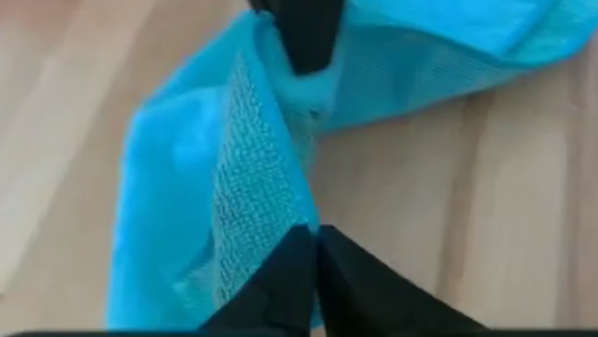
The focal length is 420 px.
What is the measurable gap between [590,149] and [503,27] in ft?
0.235

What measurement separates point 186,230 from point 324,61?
84 mm

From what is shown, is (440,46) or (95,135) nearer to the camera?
(440,46)

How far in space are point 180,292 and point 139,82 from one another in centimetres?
12.8

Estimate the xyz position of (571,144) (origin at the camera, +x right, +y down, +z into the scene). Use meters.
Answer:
(0.128, -0.011, 0.203)

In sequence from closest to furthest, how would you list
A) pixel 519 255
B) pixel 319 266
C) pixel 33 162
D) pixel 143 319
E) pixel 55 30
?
pixel 319 266, pixel 143 319, pixel 519 255, pixel 33 162, pixel 55 30

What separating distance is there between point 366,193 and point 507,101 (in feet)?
0.285

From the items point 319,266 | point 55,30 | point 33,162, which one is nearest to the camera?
point 319,266

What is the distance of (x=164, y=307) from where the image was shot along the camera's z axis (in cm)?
15.8

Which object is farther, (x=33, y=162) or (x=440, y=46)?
(x=33, y=162)

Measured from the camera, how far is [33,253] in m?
0.193

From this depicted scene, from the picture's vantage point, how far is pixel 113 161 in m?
0.212

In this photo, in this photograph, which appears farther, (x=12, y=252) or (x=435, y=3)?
(x=435, y=3)

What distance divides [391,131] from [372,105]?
2.1cm

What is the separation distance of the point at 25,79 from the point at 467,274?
10.15 inches

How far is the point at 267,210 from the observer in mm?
120

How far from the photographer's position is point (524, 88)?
8.53 inches

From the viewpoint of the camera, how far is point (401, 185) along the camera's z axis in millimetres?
199

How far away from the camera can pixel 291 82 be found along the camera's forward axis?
0.137m

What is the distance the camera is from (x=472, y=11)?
225 millimetres

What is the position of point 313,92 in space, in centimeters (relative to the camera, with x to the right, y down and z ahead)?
(0.4, -2.5, 14.0)

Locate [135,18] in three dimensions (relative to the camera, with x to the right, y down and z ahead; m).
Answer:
(-0.100, -0.092, 0.251)

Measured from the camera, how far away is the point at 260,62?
0.419 feet
